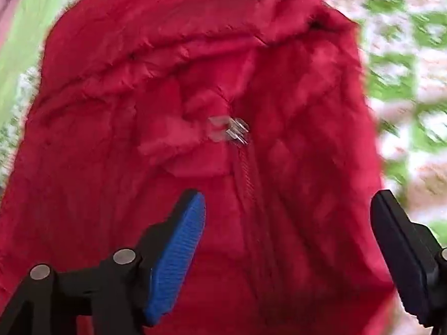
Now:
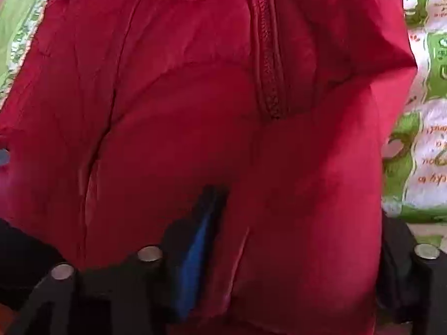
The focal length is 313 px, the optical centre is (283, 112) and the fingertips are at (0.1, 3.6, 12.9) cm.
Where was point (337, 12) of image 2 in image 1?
[325, 228]
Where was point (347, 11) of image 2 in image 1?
[335, 231]
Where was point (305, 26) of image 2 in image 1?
[294, 233]
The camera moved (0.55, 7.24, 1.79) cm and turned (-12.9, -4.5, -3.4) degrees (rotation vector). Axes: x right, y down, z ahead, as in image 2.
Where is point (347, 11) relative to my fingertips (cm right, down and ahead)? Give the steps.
In image 1: (335, 231)
Lens distortion: too large to triangulate
Depth by eye ≈ 13.6 cm
Right of the camera ≈ 2.9 cm
Down from the camera ≈ -4.6 cm
From the fingertips = (right, down, depth) − fingertips = (2.9, -4.6, 13.6) − (0.1, 3.6, 12.9) = (2.8, -8.2, 0.7) cm
Is that point where the fingertips would close? no
